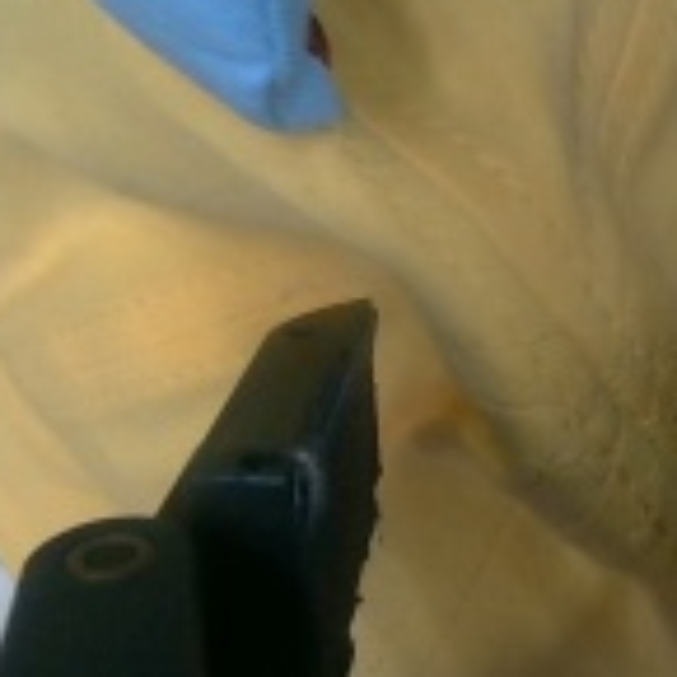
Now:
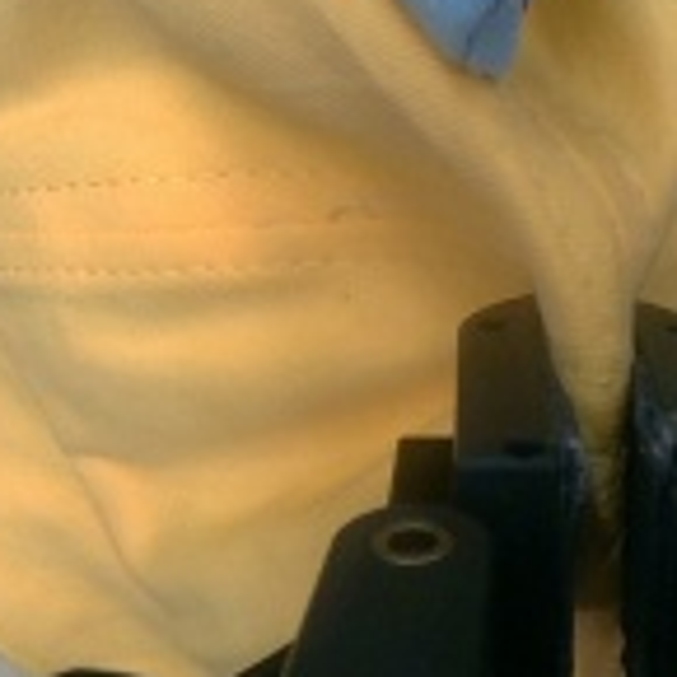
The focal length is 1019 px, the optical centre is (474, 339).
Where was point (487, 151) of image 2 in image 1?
moved
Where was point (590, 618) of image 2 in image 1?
moved
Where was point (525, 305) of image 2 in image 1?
moved
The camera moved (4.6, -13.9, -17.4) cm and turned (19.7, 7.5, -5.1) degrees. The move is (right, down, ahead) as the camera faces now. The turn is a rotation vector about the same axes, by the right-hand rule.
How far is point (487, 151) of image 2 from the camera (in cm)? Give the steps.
Same point in image 1: it moved, so can't triangulate
Estimated depth ≈ 9.2 cm
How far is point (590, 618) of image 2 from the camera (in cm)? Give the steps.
Same point in image 1: it moved, so can't triangulate
Estimated depth ≈ 9.4 cm
